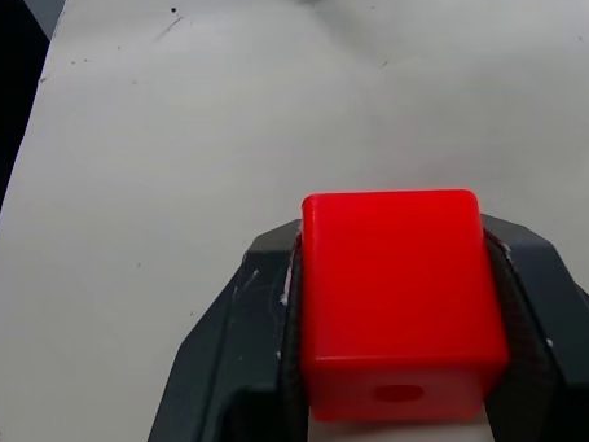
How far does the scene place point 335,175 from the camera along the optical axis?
12.0 cm

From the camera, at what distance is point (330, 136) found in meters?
0.128

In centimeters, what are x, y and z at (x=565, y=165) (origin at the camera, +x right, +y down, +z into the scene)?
(6.2, -1.3, 11.1)

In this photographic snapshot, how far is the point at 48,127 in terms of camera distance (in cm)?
15.0

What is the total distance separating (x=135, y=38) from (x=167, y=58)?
0.064ft

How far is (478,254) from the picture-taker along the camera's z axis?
7.6cm

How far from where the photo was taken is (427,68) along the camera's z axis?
13.7 centimetres

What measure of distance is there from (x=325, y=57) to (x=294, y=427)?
0.109 meters

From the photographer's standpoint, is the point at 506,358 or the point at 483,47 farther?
the point at 483,47

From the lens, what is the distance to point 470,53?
5.42 inches

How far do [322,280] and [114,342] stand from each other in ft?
0.166

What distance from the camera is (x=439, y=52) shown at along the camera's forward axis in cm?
14.0

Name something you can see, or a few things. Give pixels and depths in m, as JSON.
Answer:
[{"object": "red block", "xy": [392, 301], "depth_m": 0.073}]

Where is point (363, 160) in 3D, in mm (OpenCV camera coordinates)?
(17, -15, 122)

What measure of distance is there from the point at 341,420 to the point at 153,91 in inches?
4.22

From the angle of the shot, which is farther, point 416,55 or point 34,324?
point 416,55

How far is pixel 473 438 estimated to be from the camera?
83mm

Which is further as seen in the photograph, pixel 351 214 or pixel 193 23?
pixel 193 23
